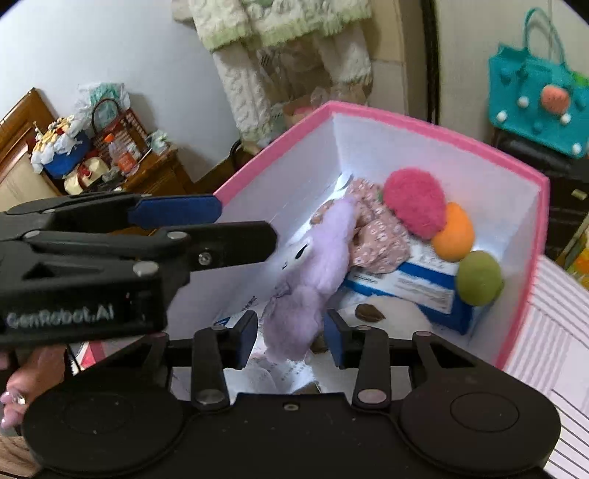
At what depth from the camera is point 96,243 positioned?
0.225 feet

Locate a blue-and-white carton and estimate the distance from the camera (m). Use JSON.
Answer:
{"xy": [405, 284], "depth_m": 0.210}

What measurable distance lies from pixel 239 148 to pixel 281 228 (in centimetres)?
132.9

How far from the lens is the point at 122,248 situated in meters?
0.070

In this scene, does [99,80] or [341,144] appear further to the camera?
[99,80]

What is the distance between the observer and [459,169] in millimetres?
183

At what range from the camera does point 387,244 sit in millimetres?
196

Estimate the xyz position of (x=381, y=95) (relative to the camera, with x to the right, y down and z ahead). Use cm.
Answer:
(38.2, -66.6, 95.2)

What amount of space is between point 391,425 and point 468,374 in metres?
0.028

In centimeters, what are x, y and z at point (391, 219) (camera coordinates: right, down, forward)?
(7.9, -2.9, 20.4)

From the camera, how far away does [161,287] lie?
6.7cm

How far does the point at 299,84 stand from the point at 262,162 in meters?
1.175

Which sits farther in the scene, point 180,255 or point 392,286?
point 392,286

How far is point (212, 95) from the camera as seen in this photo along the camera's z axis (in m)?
1.173

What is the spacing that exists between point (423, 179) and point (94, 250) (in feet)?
0.675

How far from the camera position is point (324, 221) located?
184 millimetres

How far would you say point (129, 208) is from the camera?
13.7 cm

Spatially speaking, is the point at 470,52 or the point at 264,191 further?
the point at 470,52
